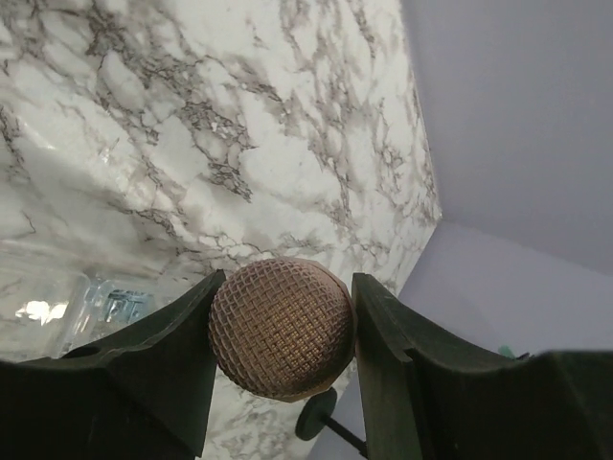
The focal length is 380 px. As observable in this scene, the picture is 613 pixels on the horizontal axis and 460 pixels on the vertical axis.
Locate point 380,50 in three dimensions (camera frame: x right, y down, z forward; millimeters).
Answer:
(93, -239, 483)

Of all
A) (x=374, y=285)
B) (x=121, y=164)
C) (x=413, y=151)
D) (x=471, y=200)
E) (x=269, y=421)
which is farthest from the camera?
(x=471, y=200)

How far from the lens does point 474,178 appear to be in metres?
0.732

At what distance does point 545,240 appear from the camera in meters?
0.776

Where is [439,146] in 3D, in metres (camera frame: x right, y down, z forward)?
(0.246, -0.167, 0.706)

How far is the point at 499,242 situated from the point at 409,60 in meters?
0.513

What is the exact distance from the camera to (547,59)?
1.481 ft

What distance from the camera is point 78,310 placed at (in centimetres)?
28.5

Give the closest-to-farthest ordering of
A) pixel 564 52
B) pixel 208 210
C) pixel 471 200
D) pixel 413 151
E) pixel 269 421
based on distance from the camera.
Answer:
pixel 208 210, pixel 564 52, pixel 269 421, pixel 413 151, pixel 471 200

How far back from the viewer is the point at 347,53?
43.4 centimetres

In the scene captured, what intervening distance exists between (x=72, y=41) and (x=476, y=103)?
53.6 centimetres

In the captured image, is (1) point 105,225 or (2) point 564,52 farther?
(2) point 564,52

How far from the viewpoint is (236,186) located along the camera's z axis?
372mm

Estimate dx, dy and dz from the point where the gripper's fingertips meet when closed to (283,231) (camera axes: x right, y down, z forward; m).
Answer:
(-0.025, -0.023, 0.305)

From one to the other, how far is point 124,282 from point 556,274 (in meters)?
0.838

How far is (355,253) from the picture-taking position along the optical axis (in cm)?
62.1

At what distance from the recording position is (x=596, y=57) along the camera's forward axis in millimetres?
420

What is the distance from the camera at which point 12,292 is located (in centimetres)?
25.0

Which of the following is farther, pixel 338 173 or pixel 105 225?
pixel 338 173

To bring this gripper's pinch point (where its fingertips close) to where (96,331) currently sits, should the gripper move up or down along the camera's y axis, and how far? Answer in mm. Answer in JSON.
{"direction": "down", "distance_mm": 59}

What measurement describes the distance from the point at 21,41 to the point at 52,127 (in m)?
0.049

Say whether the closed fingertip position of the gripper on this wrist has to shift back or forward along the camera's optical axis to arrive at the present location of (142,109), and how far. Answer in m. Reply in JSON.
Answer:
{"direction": "forward", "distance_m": 0.127}

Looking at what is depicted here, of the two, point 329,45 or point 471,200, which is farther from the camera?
point 471,200

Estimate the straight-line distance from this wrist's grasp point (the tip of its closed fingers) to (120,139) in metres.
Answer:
0.200

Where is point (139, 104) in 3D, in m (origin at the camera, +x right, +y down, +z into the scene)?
(-0.124, -0.095, 0.273)

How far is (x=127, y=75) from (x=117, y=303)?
0.581 ft

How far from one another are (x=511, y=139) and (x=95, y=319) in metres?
0.615
